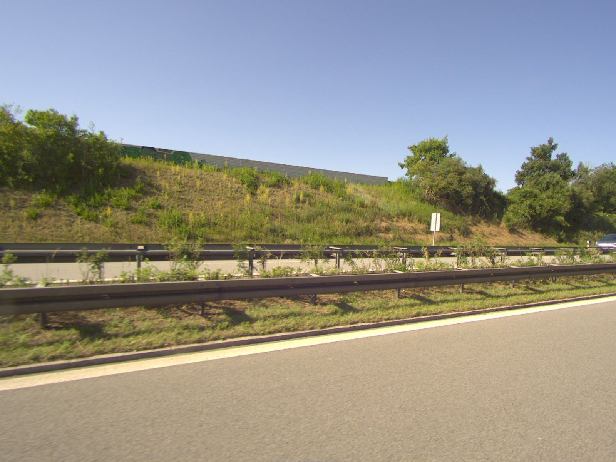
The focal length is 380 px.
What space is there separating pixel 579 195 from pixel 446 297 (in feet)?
180

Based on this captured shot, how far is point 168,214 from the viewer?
2247 centimetres

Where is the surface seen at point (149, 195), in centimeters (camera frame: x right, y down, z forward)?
(-977, -212, 2354)

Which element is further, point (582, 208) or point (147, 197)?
point (582, 208)

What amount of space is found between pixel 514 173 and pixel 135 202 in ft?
189

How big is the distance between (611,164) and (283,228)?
240 feet

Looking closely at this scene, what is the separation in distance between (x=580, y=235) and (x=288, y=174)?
3906 centimetres

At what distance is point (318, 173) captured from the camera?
34.8 metres

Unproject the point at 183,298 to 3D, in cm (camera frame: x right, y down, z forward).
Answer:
(-176, 91, 536)

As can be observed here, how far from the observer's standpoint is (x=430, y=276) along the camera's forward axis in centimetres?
785

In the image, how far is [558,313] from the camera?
739cm

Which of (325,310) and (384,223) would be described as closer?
(325,310)

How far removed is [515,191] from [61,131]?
44.6 m

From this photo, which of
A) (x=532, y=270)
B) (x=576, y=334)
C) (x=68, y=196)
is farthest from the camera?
(x=68, y=196)

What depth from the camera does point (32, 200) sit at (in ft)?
65.6

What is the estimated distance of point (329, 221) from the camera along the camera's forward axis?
27.8 m

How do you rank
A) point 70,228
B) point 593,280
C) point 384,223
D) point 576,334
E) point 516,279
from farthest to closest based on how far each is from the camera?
point 384,223, point 70,228, point 593,280, point 516,279, point 576,334

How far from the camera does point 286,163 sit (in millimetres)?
33644

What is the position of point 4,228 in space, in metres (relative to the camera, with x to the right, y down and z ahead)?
(-14.22, -0.13, 18.04)

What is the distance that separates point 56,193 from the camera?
21.1 m

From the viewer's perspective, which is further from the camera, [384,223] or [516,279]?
[384,223]

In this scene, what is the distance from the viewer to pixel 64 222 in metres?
19.6

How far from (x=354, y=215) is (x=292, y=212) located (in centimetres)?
501
